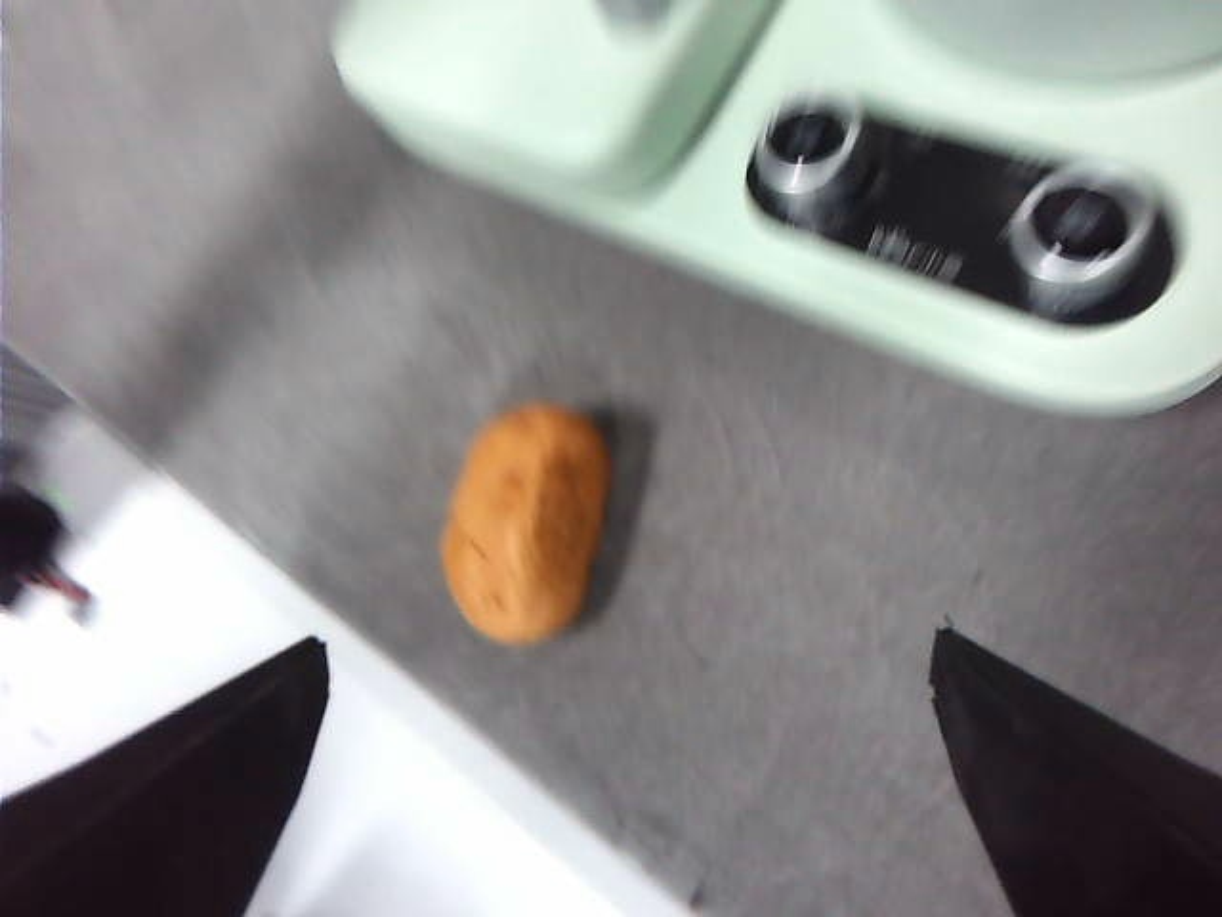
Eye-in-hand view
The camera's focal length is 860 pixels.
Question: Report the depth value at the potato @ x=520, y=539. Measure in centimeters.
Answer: 31

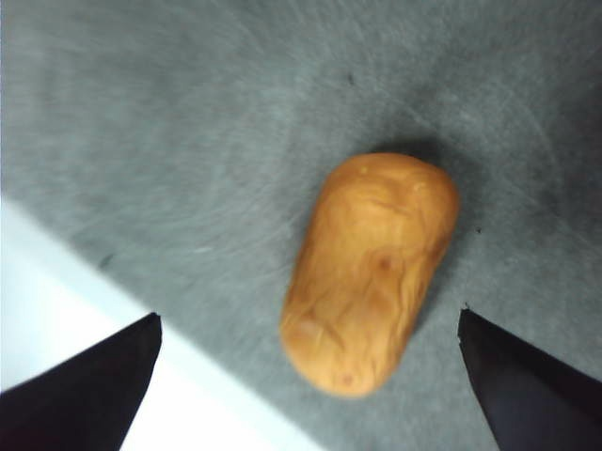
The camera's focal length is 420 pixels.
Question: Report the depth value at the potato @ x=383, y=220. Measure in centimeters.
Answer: 13

